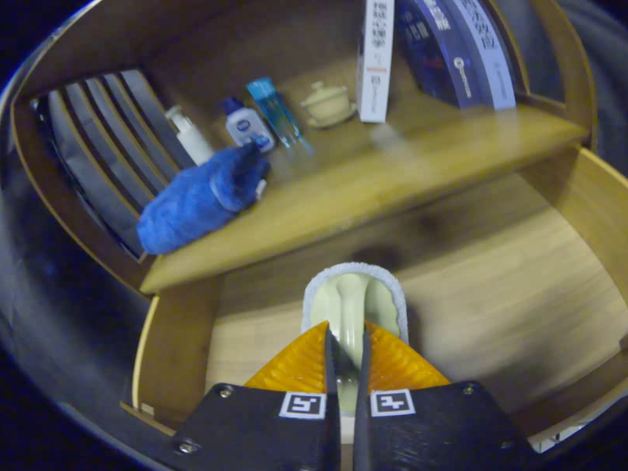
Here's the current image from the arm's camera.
Would you say the lidded cup at [326, 103] lies more than 50 cm from where the camera is?
No.

From where this photo was taken, how far away is the bench at [389, 180] (centimeters)? Roughly is fine.
20 cm.

Depth of the white book at [376, 55] from the viewer (centimeters)? Roughly is fine.
23 cm.

what depth is the open drawer at [529, 289] at
Use centimeters. Roughly is fine.
17 cm.

Is the gap between the camera and the point at [463, 263] smaller than 50 cm?
Yes.

depth of the point at [180, 206]
Use centimeters. Roughly is fine.
25 cm.

From this vantage point, how far off is the point at [468, 120] (centimeters)? Roughly is fine.
22 cm.

